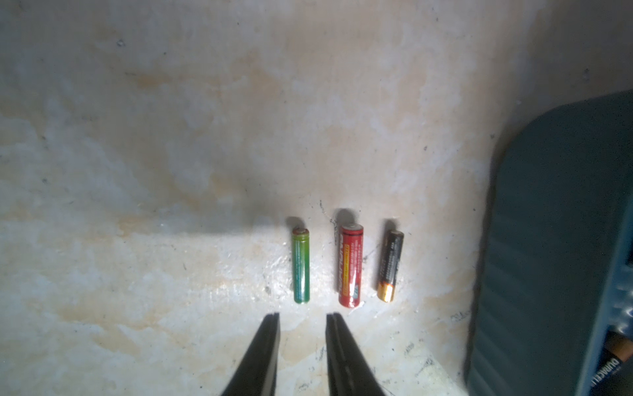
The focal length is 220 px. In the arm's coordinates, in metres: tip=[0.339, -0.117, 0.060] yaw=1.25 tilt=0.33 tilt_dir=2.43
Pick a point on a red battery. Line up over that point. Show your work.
Red battery: at (350, 246)
Spot straight below the gripper: (300, 277)
Gap right in the image: about 0.029 m
Gap up in the image: about 0.018 m
Image right, in the arm's axes = (cos(yaw), sin(yaw)) = (cos(1.25), sin(1.25)) = (0.315, 0.949)
Image up, in the arm's axes = (-sin(yaw), cos(yaw)) = (-0.949, 0.315)
Move = gap right * image right + gap up * image up = 0.029 * (0.315, 0.949) + 0.018 * (-0.949, 0.315) = (-0.008, 0.033) m
Goal = tip + move = (0.339, -0.117) + (-0.008, 0.033) = (0.331, -0.084) m
Length of the move = sqrt((-0.008)^2 + 0.033^2) = 0.034 m
Lined up already (within 0.02 m)? 0.034 >= 0.02, so no
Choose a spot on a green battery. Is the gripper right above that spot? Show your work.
Green battery: at (300, 233)
Spot straight below the gripper: (300, 277)
Gap right in the image: about 0.000 m
Gap up in the image: about 0.025 m
Image right, in the arm's axes = (cos(yaw), sin(yaw)) = (cos(1.25), sin(1.25)) = (0.315, 0.949)
Image up, in the arm's axes = (-sin(yaw), cos(yaw)) = (-0.949, 0.315)
Move = gap right * image right + gap up * image up = 0.000 * (0.315, 0.949) + 0.025 * (-0.949, 0.315) = (-0.024, 0.008) m
Goal = tip + move = (0.339, -0.117) + (-0.024, 0.008) = (0.315, -0.109) m
Length of the move = sqrt((-0.024)^2 + 0.008^2) = 0.025 m
Lined up (within 0.02 m)? 0.025 >= 0.02, so no
